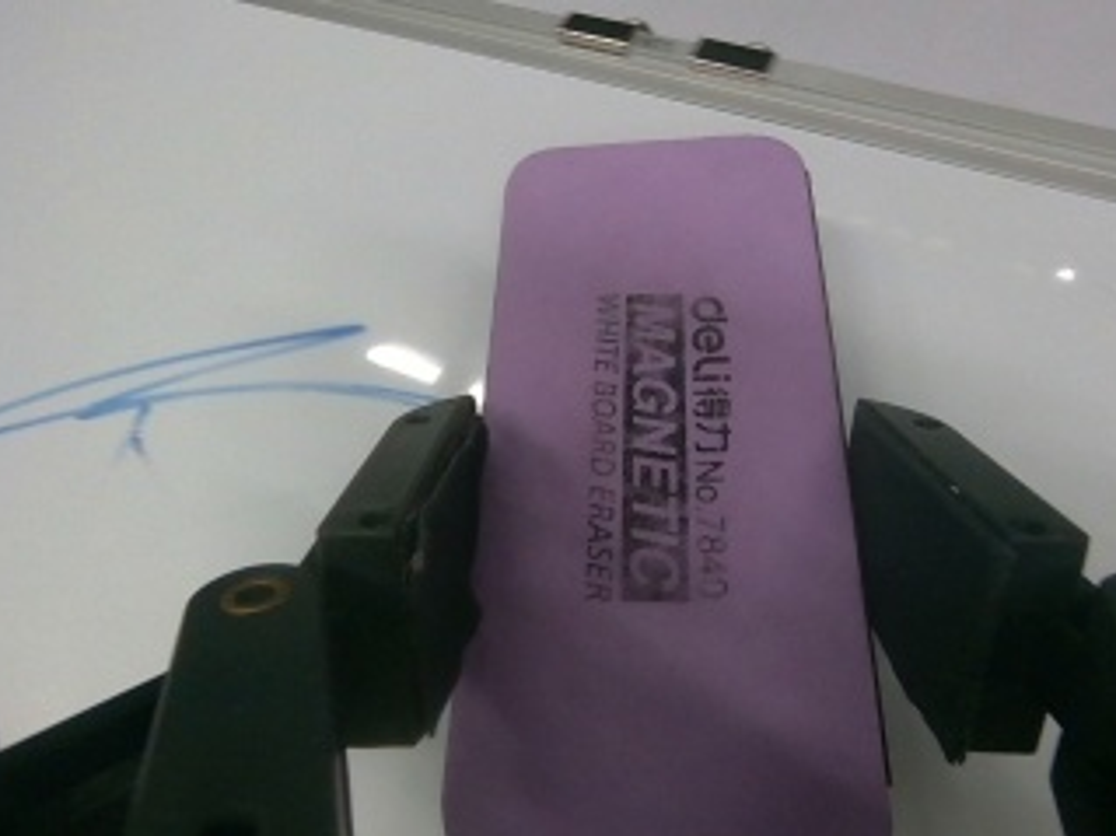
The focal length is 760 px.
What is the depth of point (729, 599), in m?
0.082
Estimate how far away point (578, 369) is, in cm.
9.5
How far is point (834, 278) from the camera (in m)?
0.146
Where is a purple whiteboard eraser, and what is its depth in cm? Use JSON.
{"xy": [666, 718], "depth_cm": 7.7}
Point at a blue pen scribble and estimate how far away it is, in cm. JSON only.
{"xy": [183, 369], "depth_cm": 15.3}
